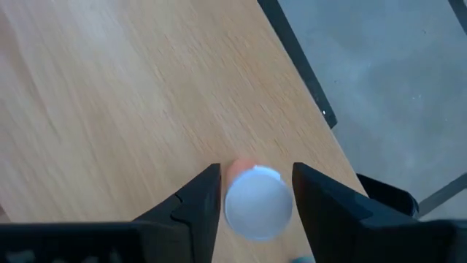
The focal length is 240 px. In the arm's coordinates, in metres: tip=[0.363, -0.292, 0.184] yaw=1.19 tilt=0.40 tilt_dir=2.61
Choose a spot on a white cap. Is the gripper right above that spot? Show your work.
White cap: at (258, 196)
Spot straight below the gripper: (261, 172)
Gap right in the image ≈ -0.004 m
Gap up in the image ≈ -0.007 m
Image right, in the arm's axes = (cos(yaw), sin(yaw)) = (cos(1.19), sin(1.19)) = (0.372, 0.928)
Image up, in the arm's axes = (-sin(yaw), cos(yaw)) = (-0.928, 0.372)
Move = gap right * image right + gap up * image up = -0.004 * (0.372, 0.928) + (-0.007) * (-0.928, 0.372) = (0.005, -0.006) m
Target = tip + move = (0.363, -0.292) + (0.005, -0.006) = (0.368, -0.298) m
Length of the move = sqrt(0.005^2 + (-0.006)^2) = 0.008 m
Lined up (within 0.02 m)? 0.008 < 0.02, so yes
